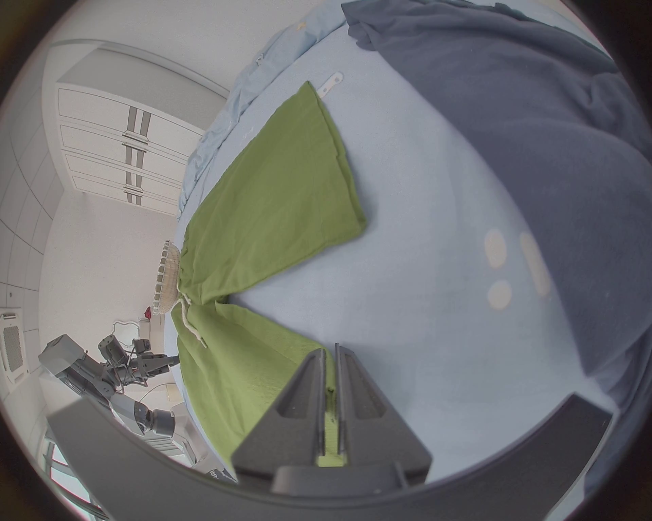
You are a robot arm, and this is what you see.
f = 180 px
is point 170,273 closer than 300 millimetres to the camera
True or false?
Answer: false
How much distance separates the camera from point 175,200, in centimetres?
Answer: 158.9 centimetres
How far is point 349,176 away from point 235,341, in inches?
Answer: 6.3 inches
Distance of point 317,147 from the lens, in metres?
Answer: 0.136 metres
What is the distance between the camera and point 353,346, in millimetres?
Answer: 89 millimetres
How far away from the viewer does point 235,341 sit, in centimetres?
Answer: 13.8 centimetres
